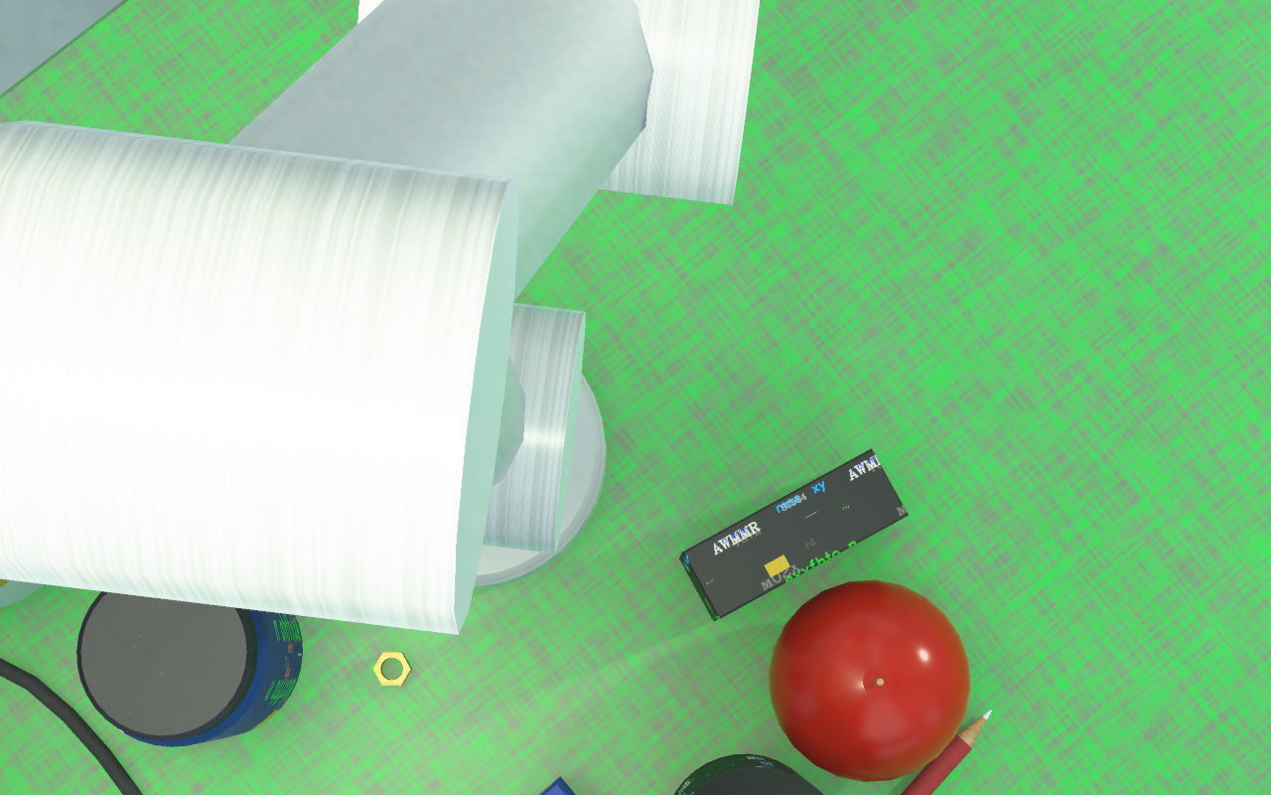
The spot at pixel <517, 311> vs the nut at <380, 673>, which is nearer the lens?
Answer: the spot at pixel <517, 311>
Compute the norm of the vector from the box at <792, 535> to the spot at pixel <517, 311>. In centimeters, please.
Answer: 17.0 cm
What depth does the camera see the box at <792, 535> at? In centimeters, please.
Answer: 93.5 cm
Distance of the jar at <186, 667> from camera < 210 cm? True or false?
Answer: true
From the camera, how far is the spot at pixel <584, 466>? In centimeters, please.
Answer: 97.0 cm
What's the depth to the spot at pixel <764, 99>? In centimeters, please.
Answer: 102.0 cm
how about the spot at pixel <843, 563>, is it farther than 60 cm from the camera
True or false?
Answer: true
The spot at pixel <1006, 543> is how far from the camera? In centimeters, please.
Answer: 100.2 cm
